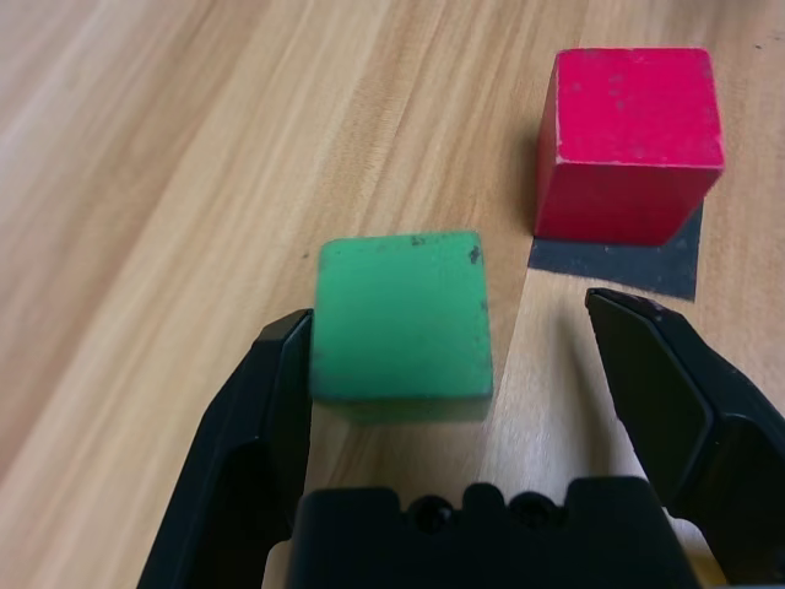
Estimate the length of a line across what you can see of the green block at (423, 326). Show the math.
Actual size ≈ 4.1 cm
Opposite edges: (311, 329), (488, 325)
Size in the image = √((488 - 311)² + (329 - 325)²) = 177 px
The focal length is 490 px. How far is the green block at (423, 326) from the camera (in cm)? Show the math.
Distance from the camera = focal length × actual size / size in the image = 490 × 4.1 / 177 = 11.4 cm
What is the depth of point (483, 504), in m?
0.061
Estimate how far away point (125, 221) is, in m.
0.182
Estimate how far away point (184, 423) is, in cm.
14.9
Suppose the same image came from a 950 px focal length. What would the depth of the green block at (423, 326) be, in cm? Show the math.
Distance from the camera = focal length × actual size / size in the image = 950 × 4.1 / 177 = 22.0 cm
